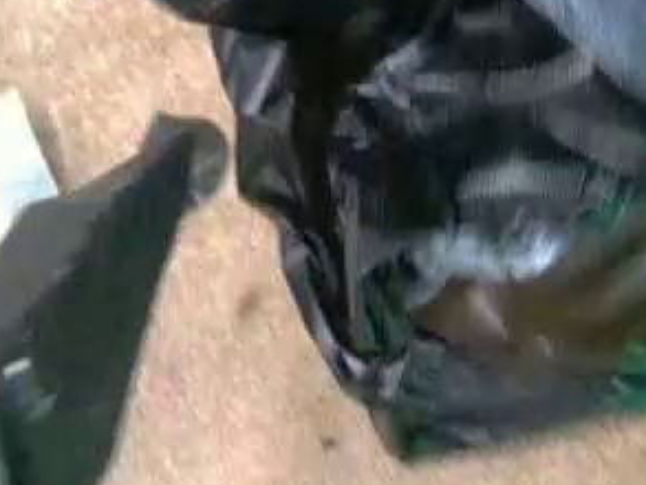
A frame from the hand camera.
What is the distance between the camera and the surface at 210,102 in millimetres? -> 506mm
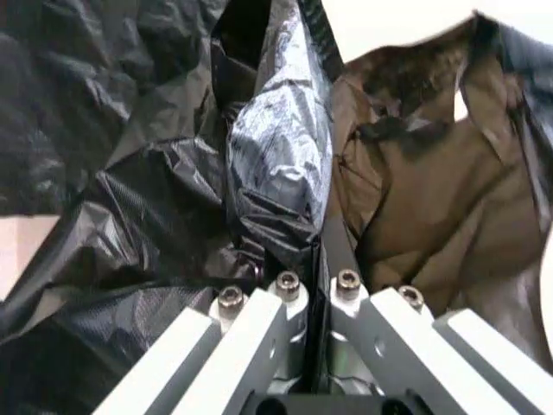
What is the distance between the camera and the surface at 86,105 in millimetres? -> 278mm
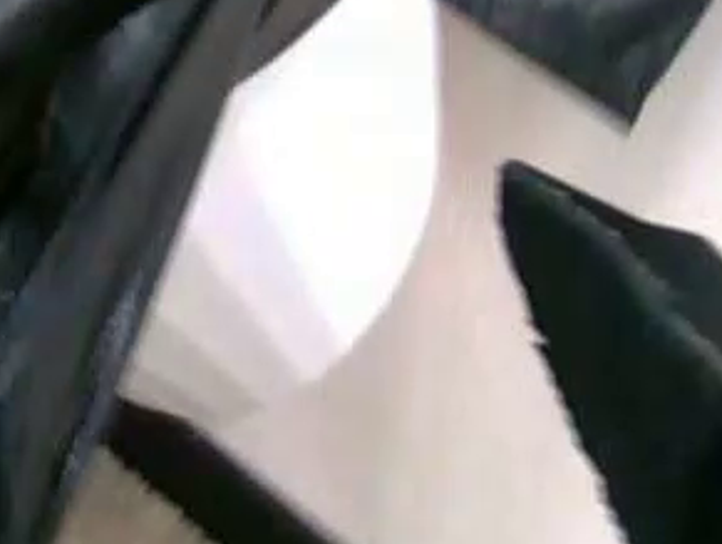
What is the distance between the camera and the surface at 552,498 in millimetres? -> 449mm
